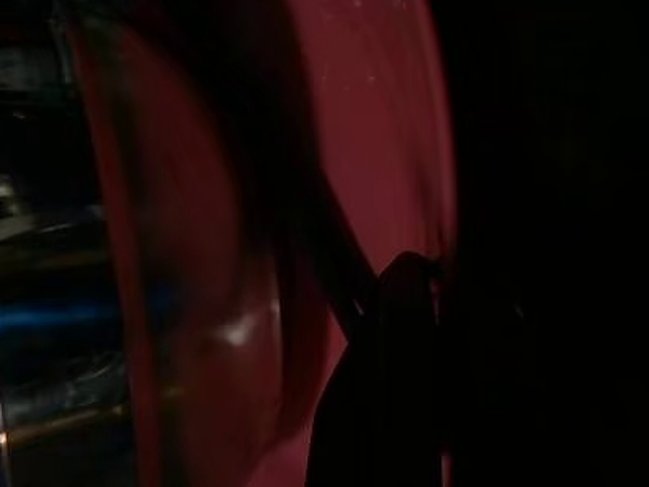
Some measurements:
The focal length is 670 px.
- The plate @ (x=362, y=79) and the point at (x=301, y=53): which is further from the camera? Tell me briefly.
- The point at (x=301, y=53) sits farther back.
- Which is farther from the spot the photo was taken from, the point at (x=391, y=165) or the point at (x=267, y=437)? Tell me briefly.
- I'd go with the point at (x=267, y=437).
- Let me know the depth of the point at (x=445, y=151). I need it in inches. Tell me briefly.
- The point at (x=445, y=151) sits about 3.6 inches away.
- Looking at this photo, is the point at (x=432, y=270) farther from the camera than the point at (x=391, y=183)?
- no
